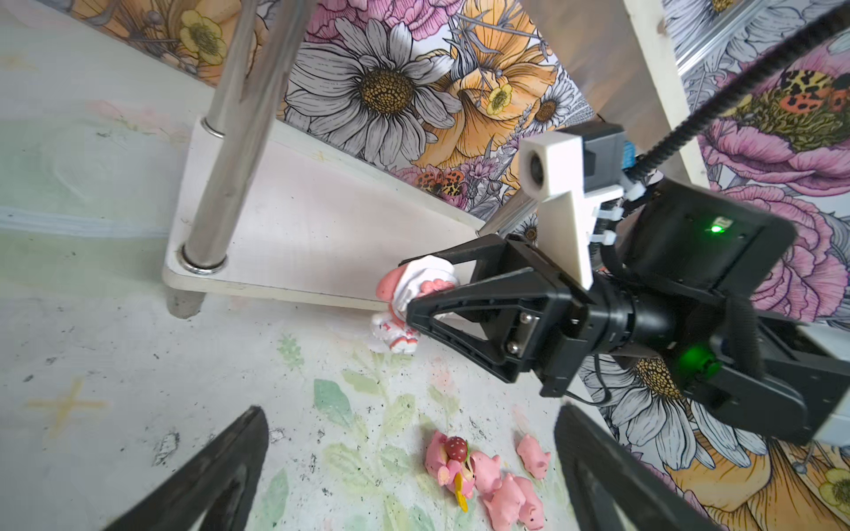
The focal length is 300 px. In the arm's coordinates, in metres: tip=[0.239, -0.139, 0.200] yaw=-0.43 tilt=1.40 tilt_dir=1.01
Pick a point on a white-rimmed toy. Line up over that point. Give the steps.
White-rimmed toy: pixel (404, 299)
Where the gripper would land: below the picture
Offset right in the picture ≈ 0.015 m
Offset up in the picture ≈ 0.082 m
Picture right, in the arm's axes = (cos(yaw), sin(yaw)) = (cos(-0.43), sin(-0.43)) = (0.909, -0.417)
Picture up, in the arm's axes = (-sin(yaw), cos(yaw)) = (0.417, 0.909)
Move = offset right × picture right + offset up × picture up = 0.015 × (0.909, -0.417) + 0.082 × (0.417, 0.909) = (0.048, 0.068) m
Goal = tip + move = (0.239, -0.139) + (0.048, 0.068) = (0.287, -0.071) m
Distance to move = √(0.048² + 0.068²) = 0.083 m
Lined up already (within 0.02 m)? 0.083 ≥ 0.02, so no
